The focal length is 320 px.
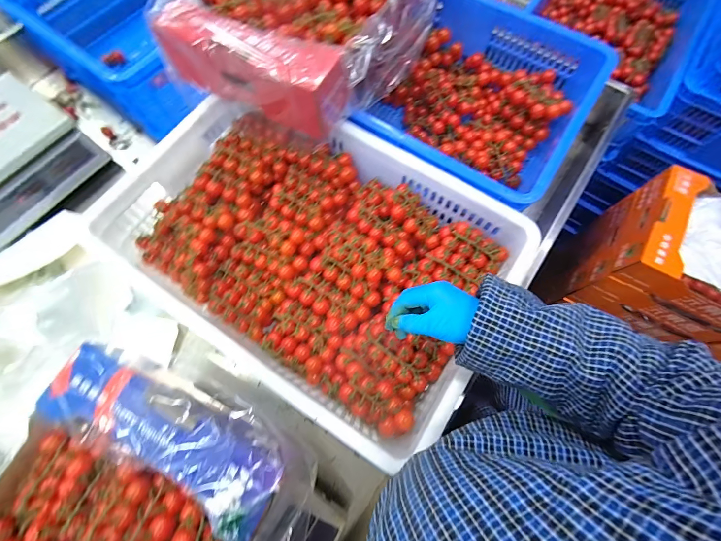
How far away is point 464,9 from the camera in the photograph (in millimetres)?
711

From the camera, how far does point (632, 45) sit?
36.78 inches

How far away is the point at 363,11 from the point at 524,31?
374mm

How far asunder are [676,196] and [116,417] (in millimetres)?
1127

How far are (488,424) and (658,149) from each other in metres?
1.047

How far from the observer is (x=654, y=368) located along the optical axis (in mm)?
293

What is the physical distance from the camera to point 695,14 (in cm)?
91.6

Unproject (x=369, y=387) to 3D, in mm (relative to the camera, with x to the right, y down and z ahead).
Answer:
(12, 166, 457)

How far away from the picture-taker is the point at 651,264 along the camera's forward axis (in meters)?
0.713

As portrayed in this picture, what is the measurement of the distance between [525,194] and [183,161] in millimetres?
605

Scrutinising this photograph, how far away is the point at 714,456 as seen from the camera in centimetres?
16.9

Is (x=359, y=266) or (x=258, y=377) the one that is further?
(x=359, y=266)

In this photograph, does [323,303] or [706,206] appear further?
[706,206]

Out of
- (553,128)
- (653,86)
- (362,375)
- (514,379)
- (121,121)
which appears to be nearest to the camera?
(514,379)

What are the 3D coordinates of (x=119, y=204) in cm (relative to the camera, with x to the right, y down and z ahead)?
(-39.8, -11.0, 53.3)

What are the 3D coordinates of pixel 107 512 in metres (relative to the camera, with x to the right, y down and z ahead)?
(-0.294, 0.281, 0.374)

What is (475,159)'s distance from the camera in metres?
0.657

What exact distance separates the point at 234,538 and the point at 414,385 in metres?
0.278

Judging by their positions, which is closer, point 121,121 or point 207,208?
point 207,208

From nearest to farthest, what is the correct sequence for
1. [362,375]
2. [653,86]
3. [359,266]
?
[362,375] < [359,266] < [653,86]

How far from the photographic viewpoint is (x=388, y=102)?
0.742 metres

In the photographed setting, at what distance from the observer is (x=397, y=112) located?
0.766m

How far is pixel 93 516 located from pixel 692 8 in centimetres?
173.7
